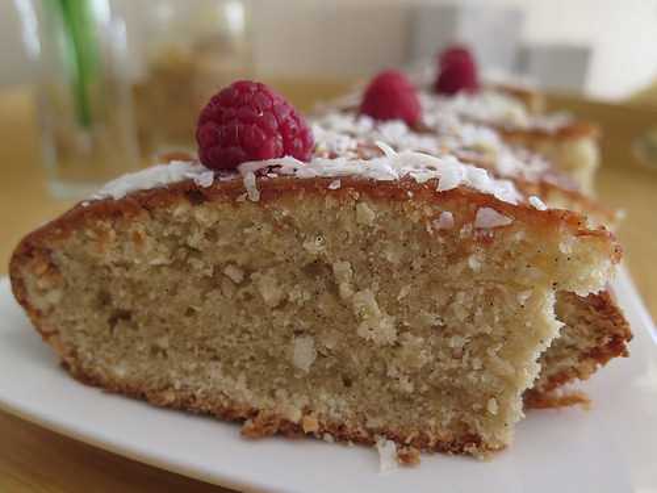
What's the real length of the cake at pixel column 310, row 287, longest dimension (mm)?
It measures roughly 101 millimetres.
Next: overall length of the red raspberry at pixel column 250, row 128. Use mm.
20 millimetres or so.
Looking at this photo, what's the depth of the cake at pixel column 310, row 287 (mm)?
190 millimetres.
